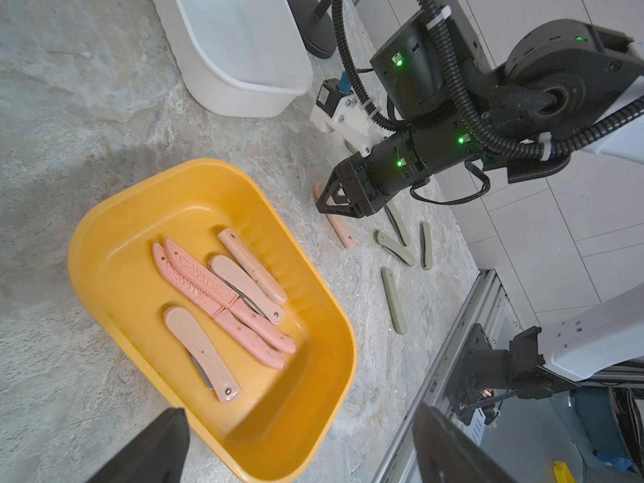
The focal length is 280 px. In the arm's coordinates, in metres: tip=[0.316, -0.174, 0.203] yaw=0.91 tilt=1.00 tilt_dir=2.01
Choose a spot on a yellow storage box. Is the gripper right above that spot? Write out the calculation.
Yellow storage box: at (122, 203)
Spot straight below the gripper: (177, 390)
Gap right in the picture ≈ -0.068 m
Gap up in the picture ≈ 0.114 m
Picture right, in the arm's axes = (cos(yaw), sin(yaw)) = (cos(0.91), sin(0.91)) = (0.614, 0.790)
Picture up, in the arm's axes = (-sin(yaw), cos(yaw)) = (-0.790, 0.614)
Move = gap right × picture right + gap up × picture up = -0.068 × (0.614, 0.790) + 0.114 × (-0.790, 0.614) = (-0.132, 0.016) m
New position = tip + move = (0.316, -0.174) + (-0.132, 0.016) = (0.184, -0.158) m
Distance to move = √((-0.132)² + 0.016²) = 0.133 m
Lined up (within 0.02 m)? 0.133 ≥ 0.02, so no
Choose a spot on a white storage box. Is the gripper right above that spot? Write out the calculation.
White storage box: at (243, 99)
Spot straight below the gripper: (177, 390)
Gap right in the picture ≈ 0.013 m
Gap up in the picture ≈ 0.273 m
Picture right, in the arm's axes = (cos(yaw), sin(yaw)) = (cos(0.91), sin(0.91)) = (0.614, 0.790)
Picture up, in the arm's axes = (-sin(yaw), cos(yaw)) = (-0.790, 0.614)
Move = gap right × picture right + gap up × picture up = 0.013 × (0.614, 0.790) + 0.273 × (-0.790, 0.614) = (-0.208, 0.178) m
New position = tip + move = (0.316, -0.174) + (-0.208, 0.178) = (0.108, 0.004) m
Distance to move = √((-0.208)² + 0.178²) = 0.274 m
Lined up (within 0.02 m)? 0.274 ≥ 0.02, so no
